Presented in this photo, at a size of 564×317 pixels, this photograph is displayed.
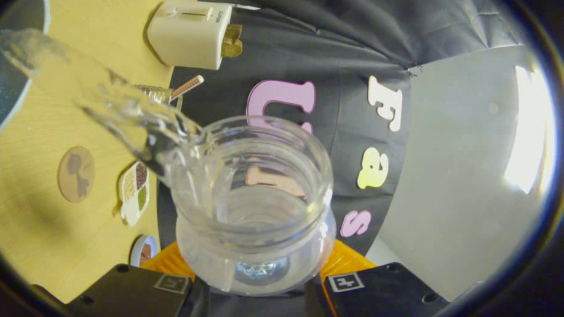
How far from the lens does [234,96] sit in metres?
0.79

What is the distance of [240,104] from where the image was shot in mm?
803

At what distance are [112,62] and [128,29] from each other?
0.08 meters

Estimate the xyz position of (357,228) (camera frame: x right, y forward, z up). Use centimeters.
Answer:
(48.0, 113.3, -50.0)

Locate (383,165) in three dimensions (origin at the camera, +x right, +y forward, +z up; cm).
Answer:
(62.5, 113.1, -5.7)

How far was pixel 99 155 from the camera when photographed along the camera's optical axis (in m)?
0.23

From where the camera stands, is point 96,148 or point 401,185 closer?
point 96,148

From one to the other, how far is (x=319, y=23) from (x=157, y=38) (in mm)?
899

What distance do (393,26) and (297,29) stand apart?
0.54 meters

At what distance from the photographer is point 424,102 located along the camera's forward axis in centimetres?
131.2

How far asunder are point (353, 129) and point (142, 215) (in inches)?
39.37

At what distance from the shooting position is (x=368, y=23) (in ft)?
2.44

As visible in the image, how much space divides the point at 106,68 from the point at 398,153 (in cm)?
145.9

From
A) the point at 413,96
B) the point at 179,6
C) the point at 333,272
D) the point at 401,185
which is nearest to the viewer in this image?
the point at 333,272

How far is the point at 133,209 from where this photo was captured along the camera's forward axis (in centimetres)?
33.3

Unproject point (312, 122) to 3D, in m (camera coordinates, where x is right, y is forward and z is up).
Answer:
(0.144, 0.909, 0.188)

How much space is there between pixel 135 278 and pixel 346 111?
1056 millimetres

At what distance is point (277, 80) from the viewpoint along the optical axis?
2.784 feet

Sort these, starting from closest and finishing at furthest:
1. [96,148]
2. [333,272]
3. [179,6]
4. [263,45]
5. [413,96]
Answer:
[333,272] → [96,148] → [179,6] → [263,45] → [413,96]

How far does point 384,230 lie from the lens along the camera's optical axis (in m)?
2.31

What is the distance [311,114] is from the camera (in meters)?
0.91

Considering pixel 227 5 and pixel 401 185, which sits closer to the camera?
pixel 227 5

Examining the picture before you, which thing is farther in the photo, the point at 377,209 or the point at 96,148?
the point at 377,209
